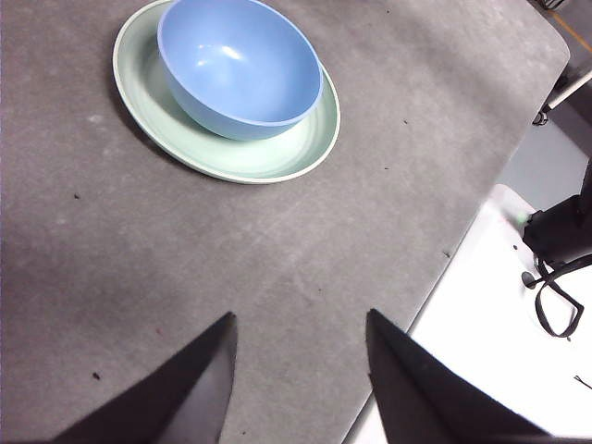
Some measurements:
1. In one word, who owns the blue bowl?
Unknown
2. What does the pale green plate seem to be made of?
It seems to be made of smooth ceramic or plastic.
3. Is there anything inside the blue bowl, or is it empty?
The blue bowl looks empty.
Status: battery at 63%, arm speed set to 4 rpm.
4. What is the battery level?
63%
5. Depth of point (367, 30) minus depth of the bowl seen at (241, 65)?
The gap is 12.7cm.
